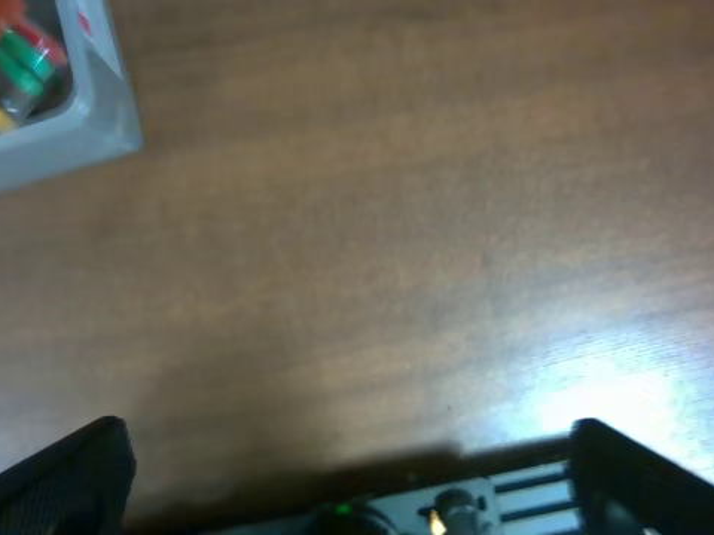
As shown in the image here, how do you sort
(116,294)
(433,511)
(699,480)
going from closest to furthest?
(699,480), (433,511), (116,294)

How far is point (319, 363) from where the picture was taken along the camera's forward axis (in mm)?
343

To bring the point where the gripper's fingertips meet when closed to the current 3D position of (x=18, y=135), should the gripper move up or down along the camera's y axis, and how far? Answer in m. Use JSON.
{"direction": "up", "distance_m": 0.104}

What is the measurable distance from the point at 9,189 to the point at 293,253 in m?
0.211

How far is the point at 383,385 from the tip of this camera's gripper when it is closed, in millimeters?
254

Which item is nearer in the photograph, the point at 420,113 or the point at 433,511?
the point at 433,511

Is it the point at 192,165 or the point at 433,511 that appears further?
the point at 192,165

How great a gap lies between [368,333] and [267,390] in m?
0.082

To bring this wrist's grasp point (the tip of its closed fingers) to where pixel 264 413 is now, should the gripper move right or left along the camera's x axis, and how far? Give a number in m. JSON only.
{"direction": "left", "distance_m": 0.064}

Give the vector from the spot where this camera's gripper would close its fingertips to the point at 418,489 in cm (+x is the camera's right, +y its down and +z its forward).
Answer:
(4.2, 11.0, 22.0)

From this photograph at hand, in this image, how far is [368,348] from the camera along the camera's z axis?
0.344m

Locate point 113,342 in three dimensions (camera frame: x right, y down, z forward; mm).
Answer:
(-174, 54, 341)

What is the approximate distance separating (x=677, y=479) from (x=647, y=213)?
0.332 meters

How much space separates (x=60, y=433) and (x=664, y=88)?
19.72 inches

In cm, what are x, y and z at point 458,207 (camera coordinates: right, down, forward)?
(7.2, -4.3, 34.6)

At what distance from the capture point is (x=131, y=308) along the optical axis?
1.119ft

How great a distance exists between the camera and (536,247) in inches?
13.64

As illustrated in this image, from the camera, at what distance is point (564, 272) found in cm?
34.7

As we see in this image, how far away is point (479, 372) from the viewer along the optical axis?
34.5cm

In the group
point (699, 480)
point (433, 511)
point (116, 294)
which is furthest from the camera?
point (116, 294)

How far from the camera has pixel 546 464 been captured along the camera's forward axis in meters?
0.342

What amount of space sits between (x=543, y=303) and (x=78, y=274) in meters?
0.334

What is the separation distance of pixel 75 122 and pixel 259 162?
0.122 meters

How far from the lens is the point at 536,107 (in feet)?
1.140

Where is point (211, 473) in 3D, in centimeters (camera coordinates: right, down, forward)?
(-10.3, 14.7, 34.1)

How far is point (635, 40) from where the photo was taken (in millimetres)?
350
